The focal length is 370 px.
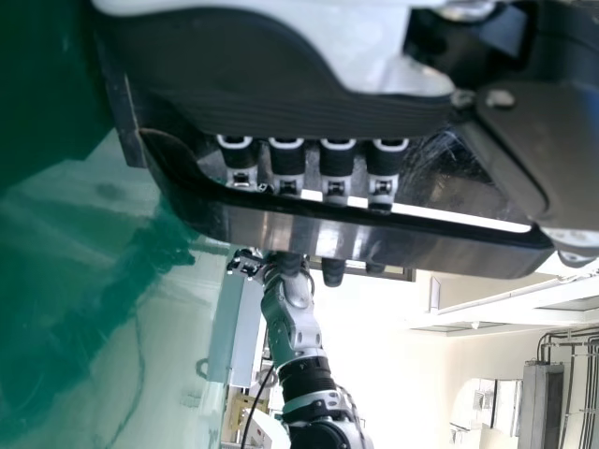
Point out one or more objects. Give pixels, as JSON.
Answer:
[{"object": "handle", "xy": [374, 241]}]

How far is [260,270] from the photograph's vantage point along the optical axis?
15.37 inches
